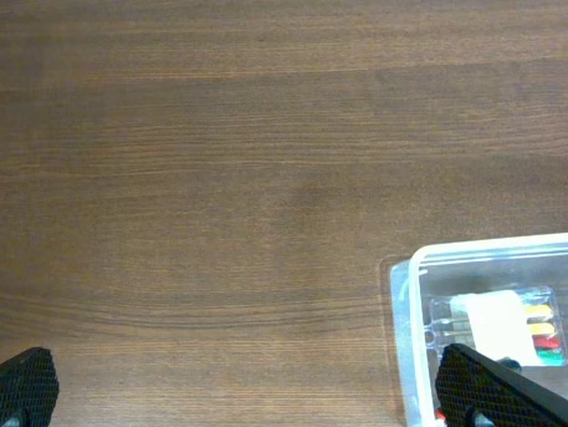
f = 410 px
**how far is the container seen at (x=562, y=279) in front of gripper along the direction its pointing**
~10.1 inches

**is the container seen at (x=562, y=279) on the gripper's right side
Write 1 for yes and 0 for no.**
1

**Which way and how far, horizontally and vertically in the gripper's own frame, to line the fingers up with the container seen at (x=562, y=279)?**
right by 12.0 inches, down by 5.8 inches

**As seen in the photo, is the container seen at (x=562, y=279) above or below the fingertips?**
above

